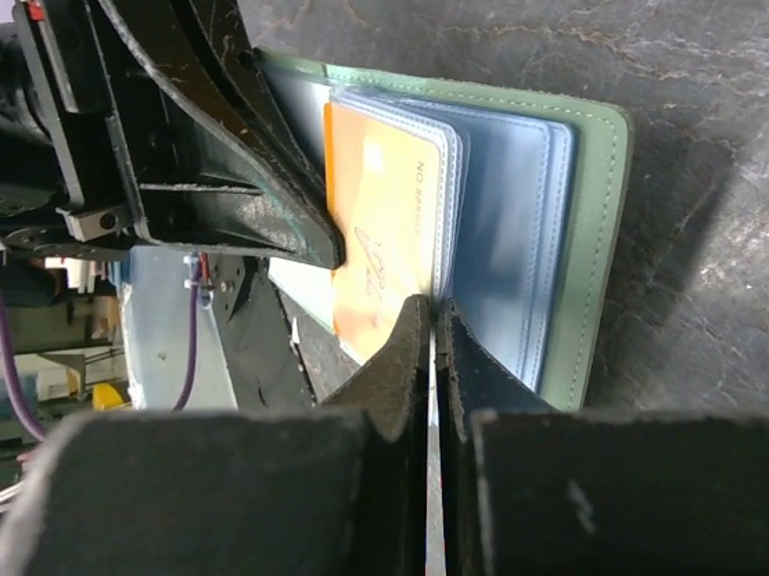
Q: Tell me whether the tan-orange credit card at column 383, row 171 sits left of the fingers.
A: Yes.
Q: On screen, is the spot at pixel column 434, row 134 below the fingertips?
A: No.
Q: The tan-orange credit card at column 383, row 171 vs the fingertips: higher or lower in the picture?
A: Higher.
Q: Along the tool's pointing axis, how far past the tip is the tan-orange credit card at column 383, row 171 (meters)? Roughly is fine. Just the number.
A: 0.03
